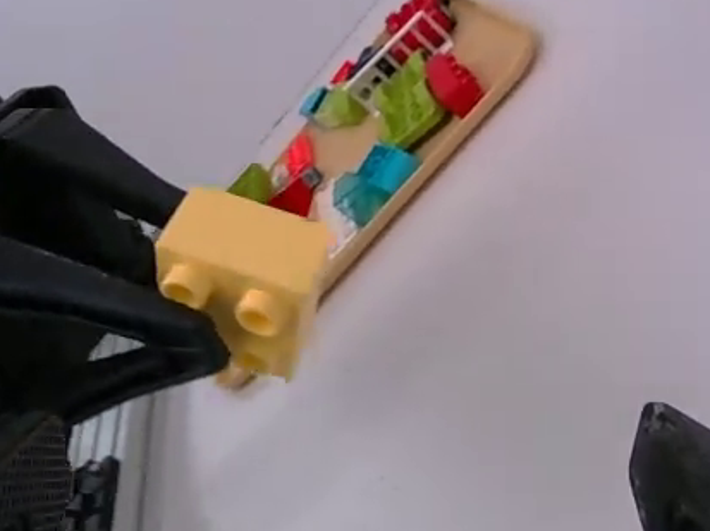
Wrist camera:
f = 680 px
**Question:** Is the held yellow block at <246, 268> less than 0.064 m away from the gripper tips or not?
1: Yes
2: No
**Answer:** 1

